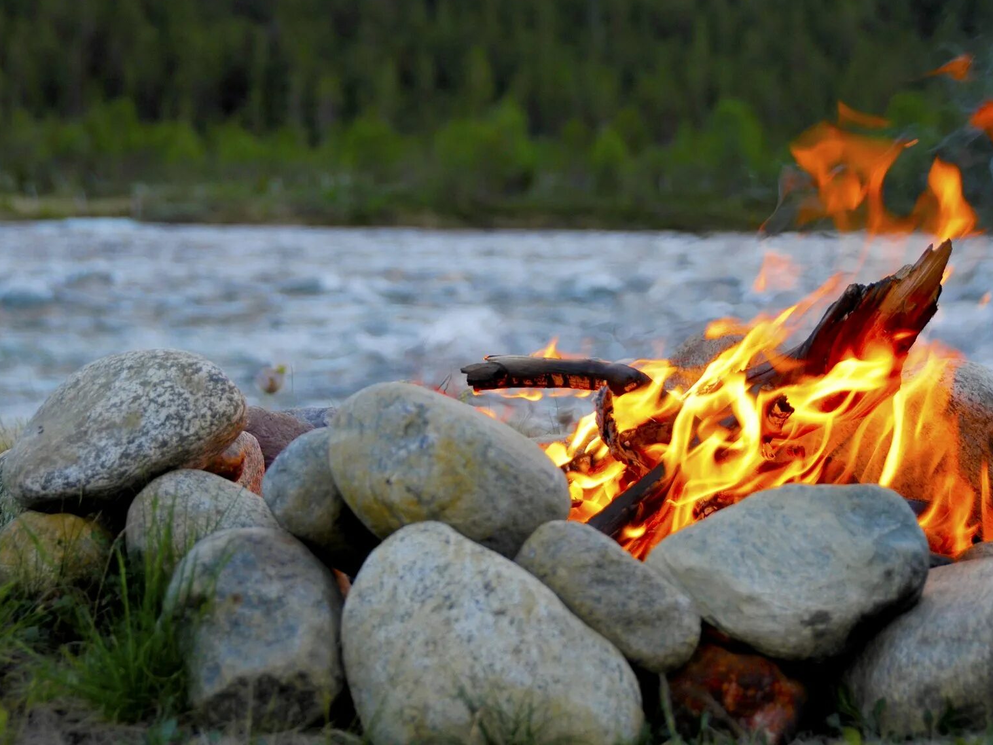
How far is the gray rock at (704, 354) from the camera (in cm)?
440.2
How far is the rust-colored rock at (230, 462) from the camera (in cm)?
401.6
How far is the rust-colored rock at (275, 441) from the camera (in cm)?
463.7
